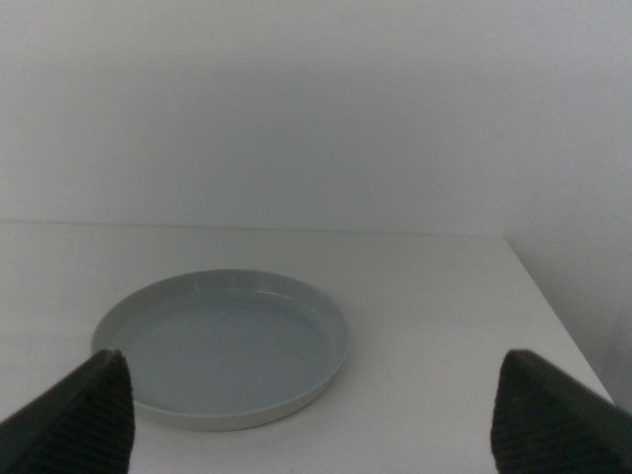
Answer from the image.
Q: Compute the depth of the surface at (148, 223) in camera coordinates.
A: About 64.9 centimetres.
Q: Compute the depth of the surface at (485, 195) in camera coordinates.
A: About 64.6 centimetres.
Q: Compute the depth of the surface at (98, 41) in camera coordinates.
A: About 57.0 centimetres.
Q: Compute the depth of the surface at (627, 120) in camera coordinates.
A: About 61.6 centimetres.
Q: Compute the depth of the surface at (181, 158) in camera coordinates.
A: About 62.0 centimetres.
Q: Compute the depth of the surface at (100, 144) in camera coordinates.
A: About 61.1 centimetres.
